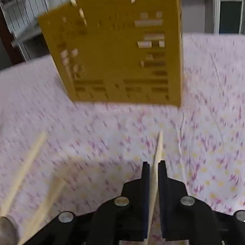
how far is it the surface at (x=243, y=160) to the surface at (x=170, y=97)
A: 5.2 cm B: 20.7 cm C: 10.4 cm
C: 10.4 cm
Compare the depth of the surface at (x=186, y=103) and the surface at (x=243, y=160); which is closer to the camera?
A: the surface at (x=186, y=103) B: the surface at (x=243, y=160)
B: the surface at (x=243, y=160)
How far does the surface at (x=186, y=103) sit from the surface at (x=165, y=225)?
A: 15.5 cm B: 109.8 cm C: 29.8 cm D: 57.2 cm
A: 15.5 cm
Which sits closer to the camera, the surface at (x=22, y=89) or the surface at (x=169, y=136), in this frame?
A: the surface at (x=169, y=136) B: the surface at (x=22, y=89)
A: the surface at (x=169, y=136)
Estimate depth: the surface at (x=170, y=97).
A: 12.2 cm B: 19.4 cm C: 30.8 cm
B: 19.4 cm
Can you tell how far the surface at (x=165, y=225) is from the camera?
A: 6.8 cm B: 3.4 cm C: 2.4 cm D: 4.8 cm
A: 6.8 cm
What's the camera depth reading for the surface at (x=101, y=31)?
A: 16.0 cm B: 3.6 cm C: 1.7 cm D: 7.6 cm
A: 16.0 cm
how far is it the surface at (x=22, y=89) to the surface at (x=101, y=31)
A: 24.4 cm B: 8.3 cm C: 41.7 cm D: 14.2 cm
A: 24.4 cm
